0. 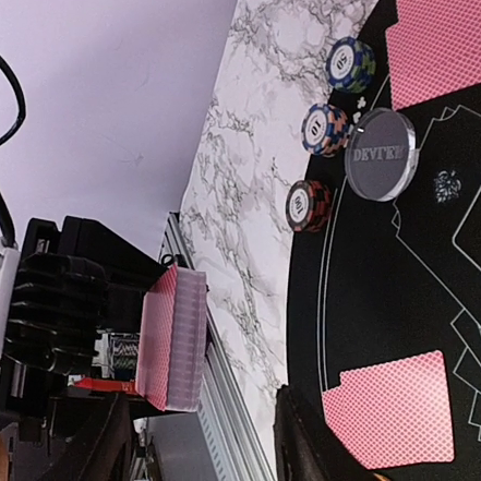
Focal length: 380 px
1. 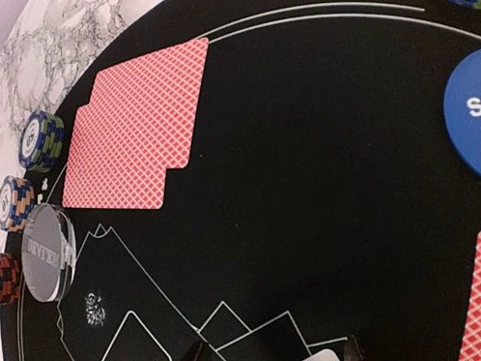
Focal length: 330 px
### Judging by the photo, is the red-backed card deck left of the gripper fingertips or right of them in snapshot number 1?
left

